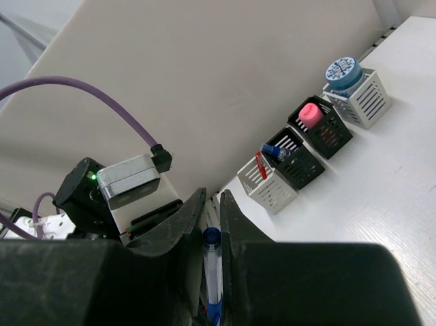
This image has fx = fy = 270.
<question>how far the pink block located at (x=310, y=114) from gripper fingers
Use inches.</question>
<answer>17.5in</answer>
